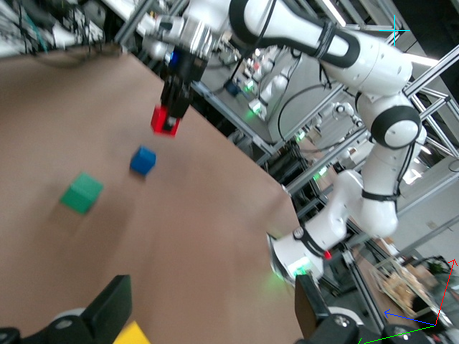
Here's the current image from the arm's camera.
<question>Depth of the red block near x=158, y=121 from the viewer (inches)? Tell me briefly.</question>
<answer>The camera is 24.0 inches from the red block near x=158, y=121.</answer>
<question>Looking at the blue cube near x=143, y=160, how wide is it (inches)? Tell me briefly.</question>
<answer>Best guess: 2.3 inches.</answer>
